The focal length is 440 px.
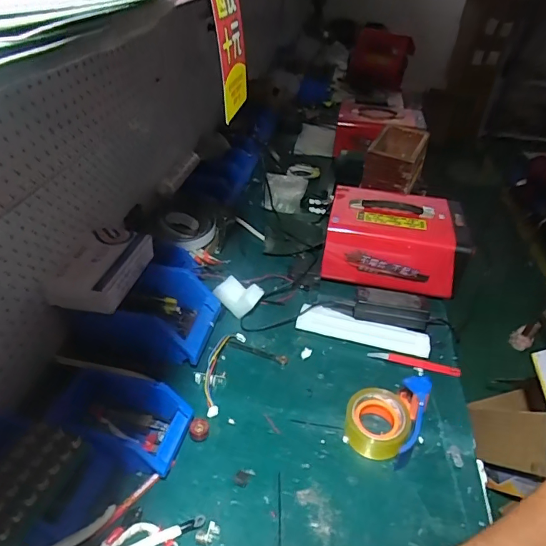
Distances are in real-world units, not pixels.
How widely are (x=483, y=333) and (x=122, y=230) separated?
68.04 inches

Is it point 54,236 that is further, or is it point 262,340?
point 262,340

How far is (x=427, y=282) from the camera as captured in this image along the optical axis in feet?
3.194

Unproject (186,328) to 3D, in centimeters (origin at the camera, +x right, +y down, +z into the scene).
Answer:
(-16.6, 10.6, 85.0)

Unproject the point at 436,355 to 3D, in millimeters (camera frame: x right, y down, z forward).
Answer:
(317, 161, 861)

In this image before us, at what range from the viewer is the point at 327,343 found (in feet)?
2.894

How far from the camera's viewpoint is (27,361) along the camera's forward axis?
71.7cm

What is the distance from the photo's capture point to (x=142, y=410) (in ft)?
2.339

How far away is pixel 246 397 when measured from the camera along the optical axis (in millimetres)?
769

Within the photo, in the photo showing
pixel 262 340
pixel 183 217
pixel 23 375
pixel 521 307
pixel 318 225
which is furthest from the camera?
pixel 521 307

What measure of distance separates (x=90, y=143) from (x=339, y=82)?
5.693 feet

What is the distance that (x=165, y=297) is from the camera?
88.9 centimetres

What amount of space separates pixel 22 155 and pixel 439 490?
0.774 metres

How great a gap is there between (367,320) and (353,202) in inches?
10.99

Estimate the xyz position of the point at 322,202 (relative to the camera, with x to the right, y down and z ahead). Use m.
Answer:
(0.147, -0.208, 1.315)

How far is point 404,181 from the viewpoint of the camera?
120.4 cm

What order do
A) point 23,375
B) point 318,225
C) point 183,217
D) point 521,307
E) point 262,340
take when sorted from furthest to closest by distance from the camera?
1. point 521,307
2. point 318,225
3. point 183,217
4. point 262,340
5. point 23,375

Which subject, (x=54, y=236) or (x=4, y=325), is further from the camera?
(x=54, y=236)

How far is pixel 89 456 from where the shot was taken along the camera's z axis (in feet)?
2.018

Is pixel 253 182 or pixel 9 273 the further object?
pixel 253 182

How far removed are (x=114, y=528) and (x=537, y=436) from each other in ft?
3.495

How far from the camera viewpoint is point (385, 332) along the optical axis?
88.8 cm

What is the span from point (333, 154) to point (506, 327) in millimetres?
1195
